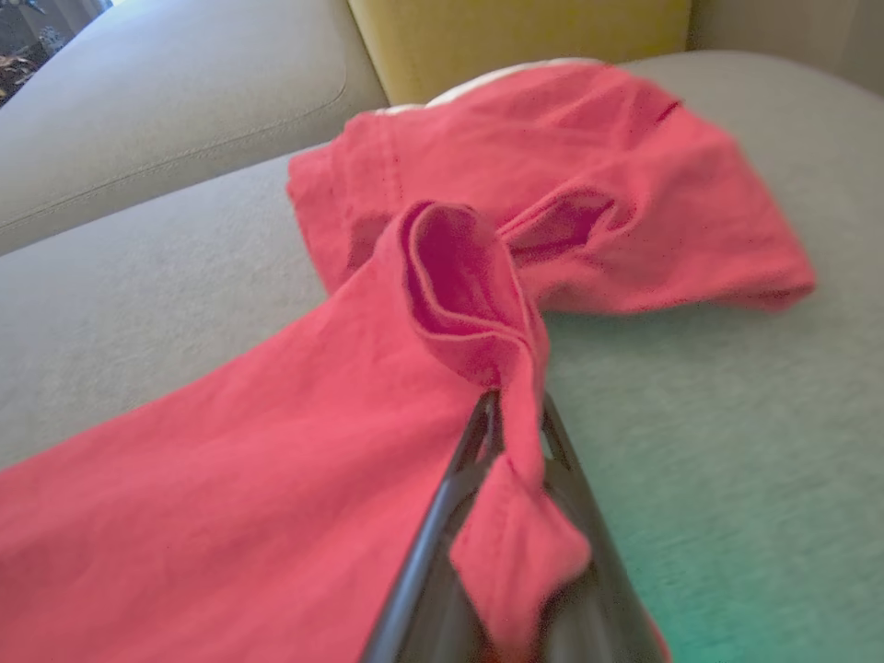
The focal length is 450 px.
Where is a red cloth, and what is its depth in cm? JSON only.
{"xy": [196, 537], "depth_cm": 10.9}
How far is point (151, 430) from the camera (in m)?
0.13
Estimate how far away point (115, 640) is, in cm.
10.3
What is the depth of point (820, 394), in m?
0.14
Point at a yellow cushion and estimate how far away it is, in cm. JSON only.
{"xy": [437, 40], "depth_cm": 38.9}
